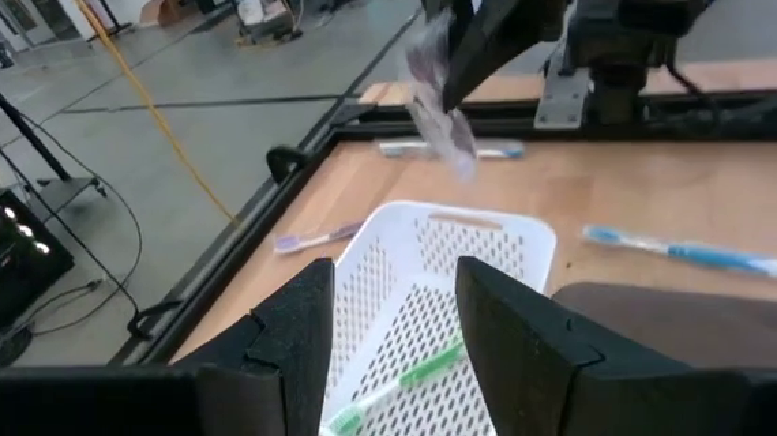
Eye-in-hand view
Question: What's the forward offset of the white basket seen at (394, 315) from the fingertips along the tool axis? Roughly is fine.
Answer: 23 centimeters

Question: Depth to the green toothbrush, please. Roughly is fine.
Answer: 33 centimeters

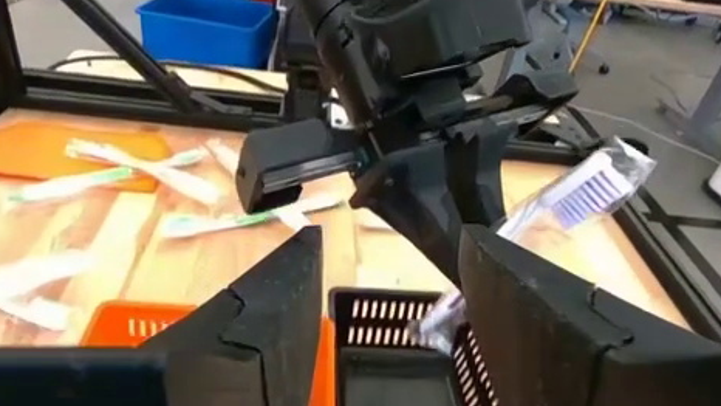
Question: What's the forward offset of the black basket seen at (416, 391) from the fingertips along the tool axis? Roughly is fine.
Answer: 18 centimeters

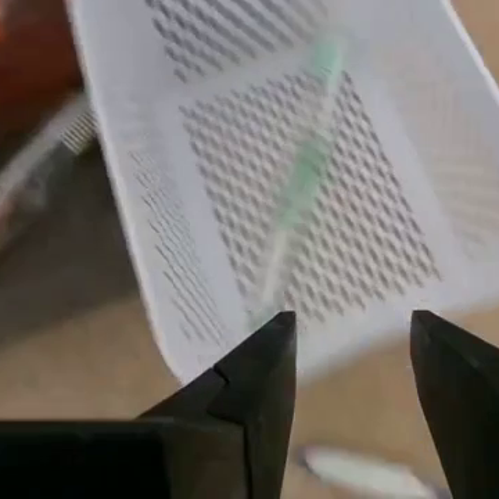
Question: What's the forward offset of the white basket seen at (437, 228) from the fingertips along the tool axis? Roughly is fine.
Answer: 13 centimeters

